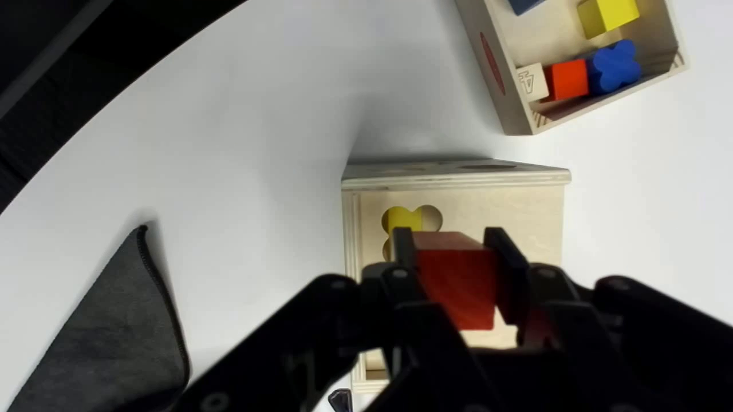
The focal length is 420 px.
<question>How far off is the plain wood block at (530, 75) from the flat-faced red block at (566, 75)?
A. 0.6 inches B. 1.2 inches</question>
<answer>B</answer>
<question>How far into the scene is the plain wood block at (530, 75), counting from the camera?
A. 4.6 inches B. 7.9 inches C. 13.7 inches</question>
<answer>C</answer>
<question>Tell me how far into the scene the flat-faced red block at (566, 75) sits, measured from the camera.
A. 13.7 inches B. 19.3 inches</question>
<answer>A</answer>
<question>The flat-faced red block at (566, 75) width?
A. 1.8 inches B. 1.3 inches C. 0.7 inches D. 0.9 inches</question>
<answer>B</answer>
